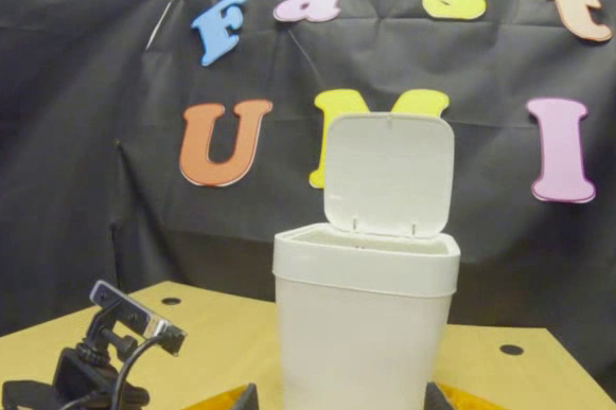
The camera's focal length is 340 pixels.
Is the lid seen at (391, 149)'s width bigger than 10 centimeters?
Yes
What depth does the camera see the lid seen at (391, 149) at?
49 centimeters
